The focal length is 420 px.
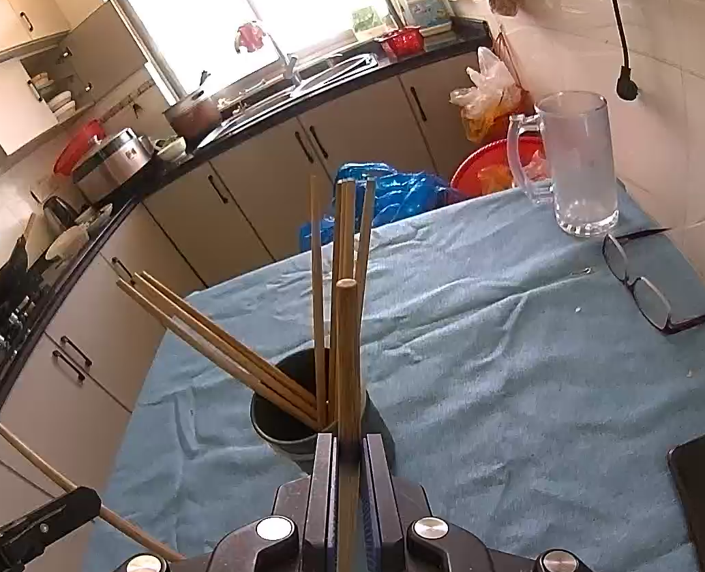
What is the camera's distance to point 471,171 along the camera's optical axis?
89.5 cm

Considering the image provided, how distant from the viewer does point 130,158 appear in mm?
1460

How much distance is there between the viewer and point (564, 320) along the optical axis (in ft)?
1.16

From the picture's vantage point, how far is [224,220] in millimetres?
1600

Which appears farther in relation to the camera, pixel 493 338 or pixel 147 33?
pixel 147 33

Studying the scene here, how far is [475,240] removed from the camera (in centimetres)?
49.6

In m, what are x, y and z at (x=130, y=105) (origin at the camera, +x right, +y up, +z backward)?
(-1.088, 0.937, -1.748)

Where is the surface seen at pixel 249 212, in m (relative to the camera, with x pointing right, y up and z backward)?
(-0.398, 0.290, -1.580)

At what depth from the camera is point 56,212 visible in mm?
1508

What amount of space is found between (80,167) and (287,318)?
4.711ft

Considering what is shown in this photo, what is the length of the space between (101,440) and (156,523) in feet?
2.85

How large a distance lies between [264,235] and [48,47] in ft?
5.03

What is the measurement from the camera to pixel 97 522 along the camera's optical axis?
36.8 centimetres

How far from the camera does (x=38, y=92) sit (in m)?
1.39

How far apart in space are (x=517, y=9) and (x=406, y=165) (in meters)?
0.74

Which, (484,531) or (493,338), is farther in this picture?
(493,338)

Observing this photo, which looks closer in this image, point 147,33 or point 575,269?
point 575,269
